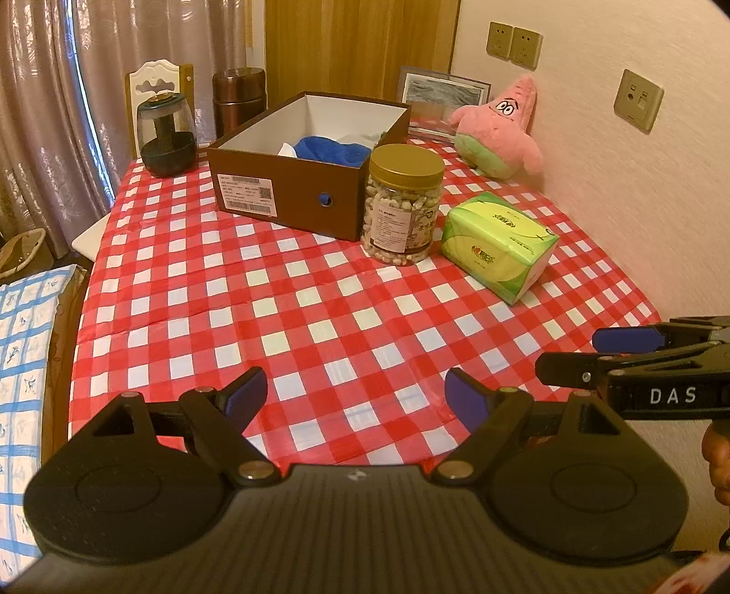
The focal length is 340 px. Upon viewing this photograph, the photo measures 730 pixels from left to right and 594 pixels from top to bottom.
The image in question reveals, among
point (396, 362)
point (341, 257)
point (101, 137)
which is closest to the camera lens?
point (396, 362)

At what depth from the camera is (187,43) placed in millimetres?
1064

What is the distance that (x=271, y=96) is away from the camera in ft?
2.30

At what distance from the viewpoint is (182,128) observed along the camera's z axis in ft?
1.92

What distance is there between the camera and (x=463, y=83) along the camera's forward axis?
66.5 cm

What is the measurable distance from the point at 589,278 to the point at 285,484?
1.853 feet

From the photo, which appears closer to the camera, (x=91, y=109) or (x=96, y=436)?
(x=96, y=436)

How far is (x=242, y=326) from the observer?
370 millimetres

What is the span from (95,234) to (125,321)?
930 millimetres

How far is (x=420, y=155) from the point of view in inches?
15.62

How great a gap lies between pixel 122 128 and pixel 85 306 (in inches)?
53.83

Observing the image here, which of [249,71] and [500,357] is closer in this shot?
[500,357]

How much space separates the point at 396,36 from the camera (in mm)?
676

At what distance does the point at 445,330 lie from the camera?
0.38 m

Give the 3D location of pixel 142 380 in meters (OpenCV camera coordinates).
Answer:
(-0.230, 0.098, 0.305)

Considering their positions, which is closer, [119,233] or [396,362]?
[396,362]

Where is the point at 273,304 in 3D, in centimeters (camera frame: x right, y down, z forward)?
(-9.9, 1.9, 39.6)

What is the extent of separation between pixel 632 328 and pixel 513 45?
703mm

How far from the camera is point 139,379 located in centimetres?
30.6

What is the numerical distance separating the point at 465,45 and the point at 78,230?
2.01 m

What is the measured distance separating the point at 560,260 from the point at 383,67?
0.63 m

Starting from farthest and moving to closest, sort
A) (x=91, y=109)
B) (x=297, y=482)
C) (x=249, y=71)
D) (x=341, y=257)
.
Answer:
(x=91, y=109) → (x=249, y=71) → (x=341, y=257) → (x=297, y=482)

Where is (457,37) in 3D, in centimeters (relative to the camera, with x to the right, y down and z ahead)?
(27.3, -68.3, 70.8)
